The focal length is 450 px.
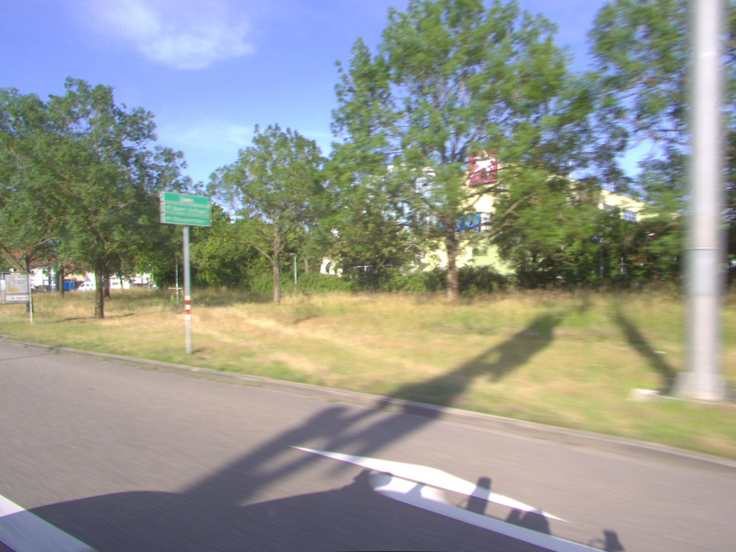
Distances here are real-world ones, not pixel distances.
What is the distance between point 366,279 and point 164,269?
2975 cm

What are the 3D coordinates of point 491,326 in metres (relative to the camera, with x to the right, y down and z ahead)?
(3.04, 1.19, 10.89)

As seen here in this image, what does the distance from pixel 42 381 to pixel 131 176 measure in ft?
53.1

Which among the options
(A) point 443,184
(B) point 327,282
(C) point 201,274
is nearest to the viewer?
(A) point 443,184

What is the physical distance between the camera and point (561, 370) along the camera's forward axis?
23.5ft

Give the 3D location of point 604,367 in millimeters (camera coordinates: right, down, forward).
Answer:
(4062, 1507, 7551)

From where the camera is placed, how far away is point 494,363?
26.3ft

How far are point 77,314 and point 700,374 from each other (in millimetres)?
25483

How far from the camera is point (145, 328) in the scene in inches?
621

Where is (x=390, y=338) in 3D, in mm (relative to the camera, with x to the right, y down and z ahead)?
(564, 1489, 11170)

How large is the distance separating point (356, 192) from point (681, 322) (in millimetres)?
9433

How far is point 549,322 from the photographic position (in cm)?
1108

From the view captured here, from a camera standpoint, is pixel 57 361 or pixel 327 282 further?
pixel 327 282

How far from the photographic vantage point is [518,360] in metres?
8.25

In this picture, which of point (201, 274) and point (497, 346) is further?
point (201, 274)

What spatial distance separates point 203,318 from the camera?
17.2 metres

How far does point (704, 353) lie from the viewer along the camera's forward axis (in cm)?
528

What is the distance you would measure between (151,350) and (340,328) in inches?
191

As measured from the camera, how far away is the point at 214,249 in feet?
157

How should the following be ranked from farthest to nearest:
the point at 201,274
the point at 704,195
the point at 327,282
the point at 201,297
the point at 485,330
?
the point at 201,274 → the point at 327,282 → the point at 201,297 → the point at 485,330 → the point at 704,195

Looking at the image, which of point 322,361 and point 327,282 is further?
point 327,282

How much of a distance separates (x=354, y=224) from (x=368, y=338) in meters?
7.23

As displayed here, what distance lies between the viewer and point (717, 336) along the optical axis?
5206mm
